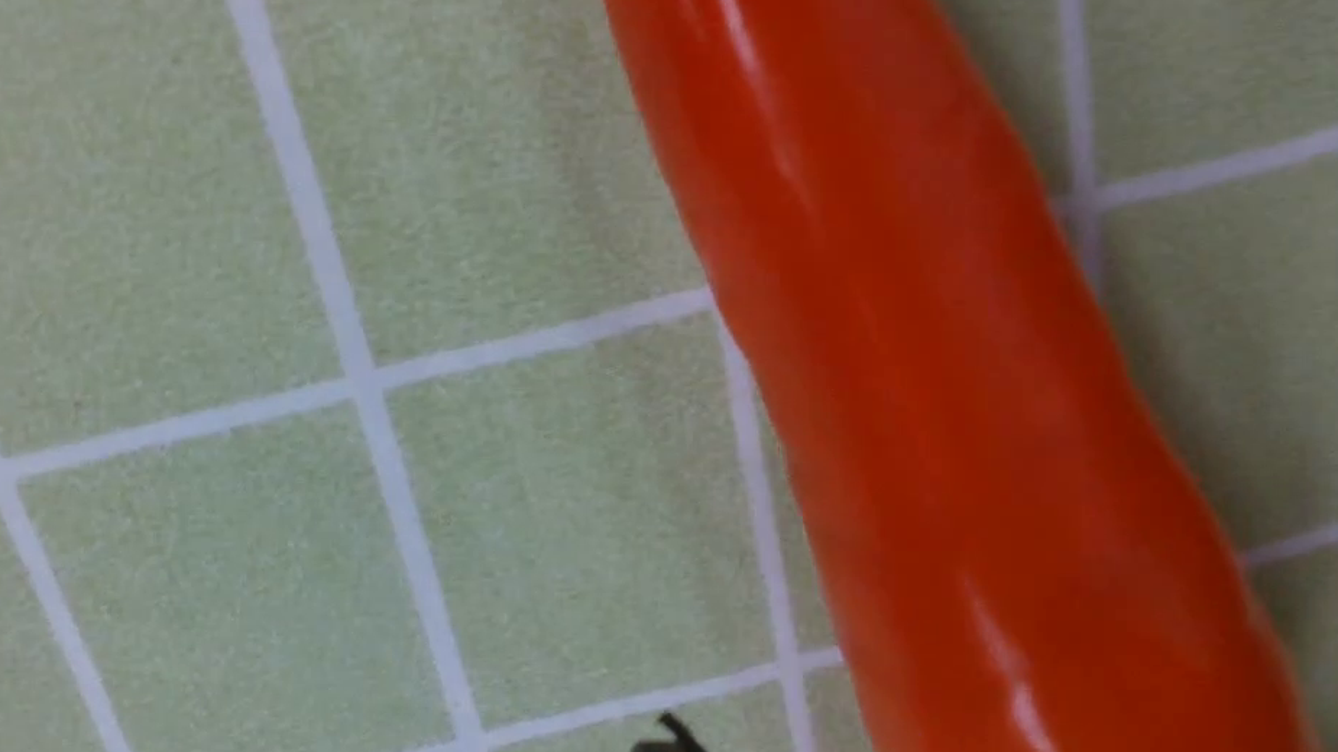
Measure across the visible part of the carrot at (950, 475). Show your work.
Real span ≈ 3.4 cm
Edge pixels: (807, 529), (1145, 404)
Span in pixels = √((1145 - 807)² + (529 - 404)²) = 360 px
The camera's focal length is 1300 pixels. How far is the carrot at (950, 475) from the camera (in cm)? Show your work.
Distance from the camera = focal length × real span / span in pixels = 1300 × 3.4 / 360 = 12.3 cm
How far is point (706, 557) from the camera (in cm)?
15.1
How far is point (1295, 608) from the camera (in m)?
0.17
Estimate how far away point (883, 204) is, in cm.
11.5
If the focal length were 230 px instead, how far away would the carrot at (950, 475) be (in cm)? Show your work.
Distance from the camera = focal length × real span / span in pixels = 230 × 3.4 / 360 = 2.2 cm
